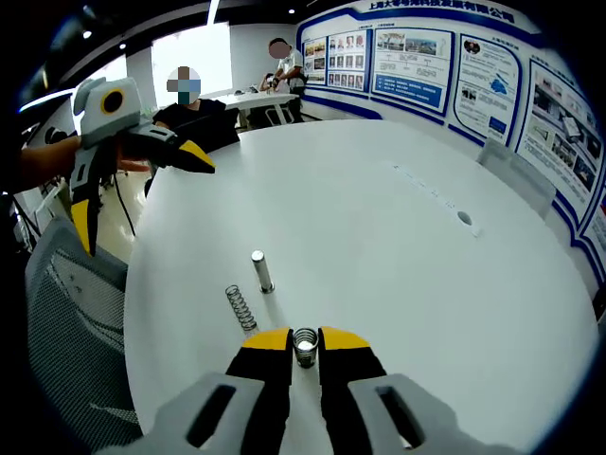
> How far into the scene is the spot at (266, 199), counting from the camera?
around 0.339 m
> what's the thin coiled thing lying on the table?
a metal spring
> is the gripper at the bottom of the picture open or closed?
it's mostly closed, with its yellow tips either side of a small shiny metal part.
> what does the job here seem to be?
it looks like small metal parts are being picked up from a table, maybe to put them together.
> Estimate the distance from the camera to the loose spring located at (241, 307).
around 0.195 m
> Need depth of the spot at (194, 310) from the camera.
around 0.190 m
